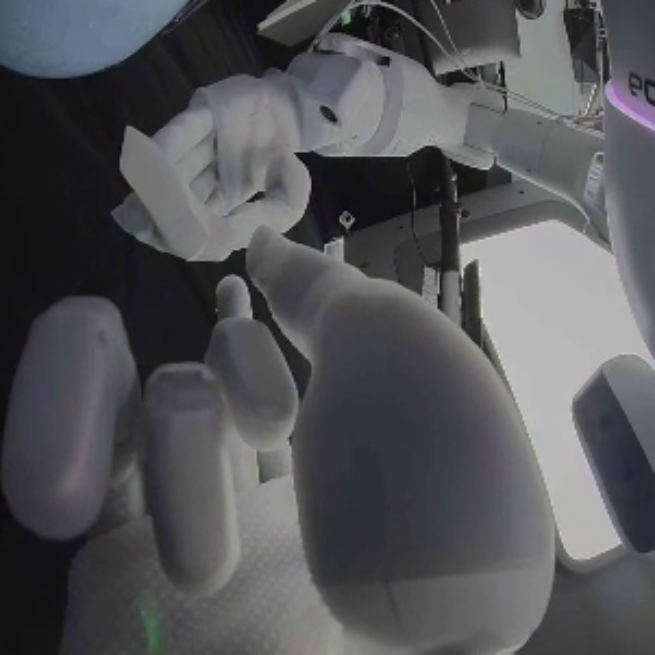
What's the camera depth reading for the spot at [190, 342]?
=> 87.5cm
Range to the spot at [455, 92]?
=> 34.9cm
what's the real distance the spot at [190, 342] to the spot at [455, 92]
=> 87.2cm
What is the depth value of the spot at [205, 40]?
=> 115.6cm
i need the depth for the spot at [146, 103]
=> 75.4cm
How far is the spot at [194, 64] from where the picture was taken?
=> 104.6cm
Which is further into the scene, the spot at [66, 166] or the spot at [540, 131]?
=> the spot at [66, 166]
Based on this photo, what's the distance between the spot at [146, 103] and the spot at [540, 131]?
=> 106.5cm
